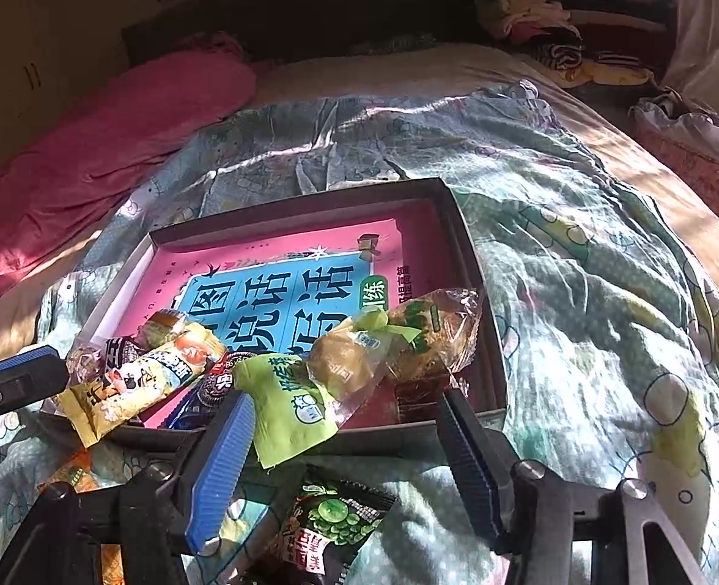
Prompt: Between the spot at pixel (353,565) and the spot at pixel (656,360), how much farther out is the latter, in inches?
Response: 1.2

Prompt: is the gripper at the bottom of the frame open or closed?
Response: open

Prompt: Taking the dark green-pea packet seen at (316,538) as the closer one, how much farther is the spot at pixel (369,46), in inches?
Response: 52.9

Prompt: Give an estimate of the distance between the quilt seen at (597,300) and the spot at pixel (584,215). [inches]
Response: 4.8

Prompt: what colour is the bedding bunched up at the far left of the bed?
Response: pink

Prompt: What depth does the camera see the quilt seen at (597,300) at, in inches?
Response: 8.3

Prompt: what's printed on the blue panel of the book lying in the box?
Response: It has large dark Chinese characters on it.

